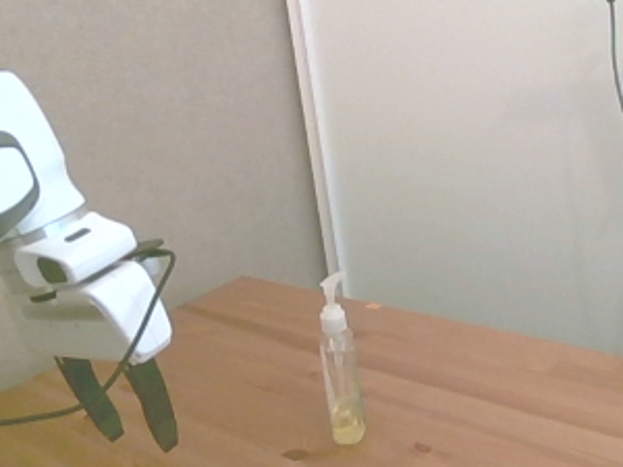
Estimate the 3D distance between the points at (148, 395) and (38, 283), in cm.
13.1
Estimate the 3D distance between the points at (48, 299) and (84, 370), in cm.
10.6
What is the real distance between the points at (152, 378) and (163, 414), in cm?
3.5
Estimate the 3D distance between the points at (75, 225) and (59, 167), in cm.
5.0
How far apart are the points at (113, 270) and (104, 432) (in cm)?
20.2
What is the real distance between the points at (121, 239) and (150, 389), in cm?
13.4
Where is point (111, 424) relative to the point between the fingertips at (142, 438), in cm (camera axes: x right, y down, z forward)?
-3.5, -0.7, 2.2
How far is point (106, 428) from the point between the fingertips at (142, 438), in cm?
4.3
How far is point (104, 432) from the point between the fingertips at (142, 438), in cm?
4.3
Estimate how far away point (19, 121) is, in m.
0.65
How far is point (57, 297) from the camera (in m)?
0.68
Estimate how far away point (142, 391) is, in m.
0.69
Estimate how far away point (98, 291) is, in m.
0.63
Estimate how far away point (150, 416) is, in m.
0.69
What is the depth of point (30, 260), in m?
0.65
